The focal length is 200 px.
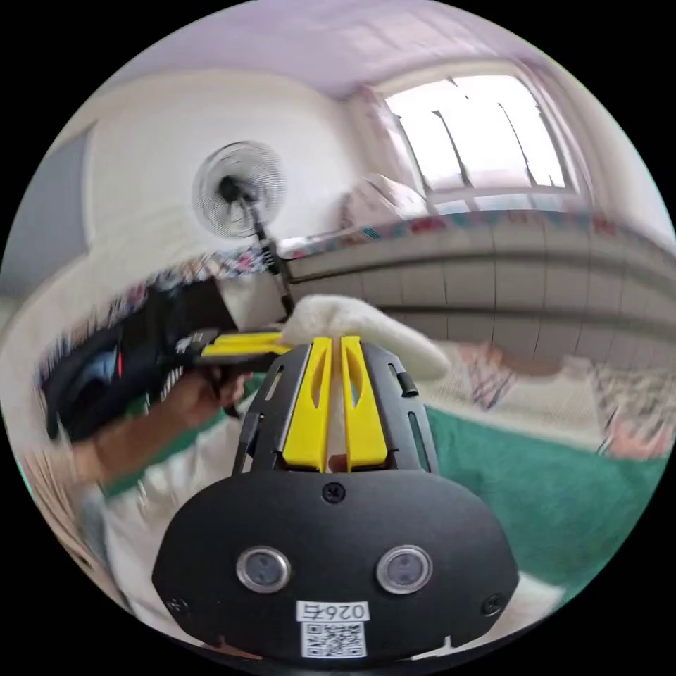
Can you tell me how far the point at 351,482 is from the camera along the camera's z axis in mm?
47
